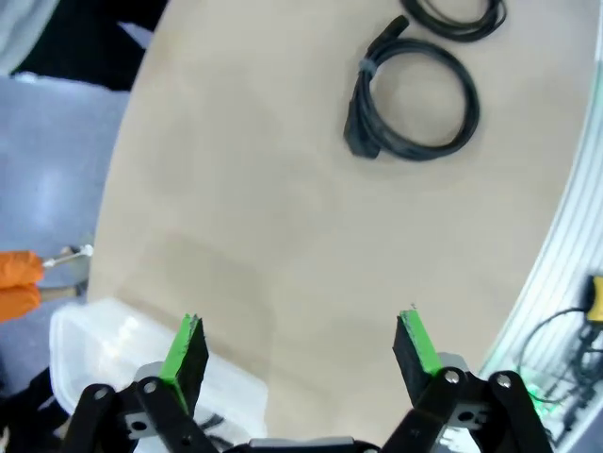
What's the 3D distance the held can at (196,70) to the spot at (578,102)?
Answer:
I don't see the held can anywhere in the frame.
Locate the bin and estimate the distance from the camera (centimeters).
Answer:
(94,333), 36.0 centimeters
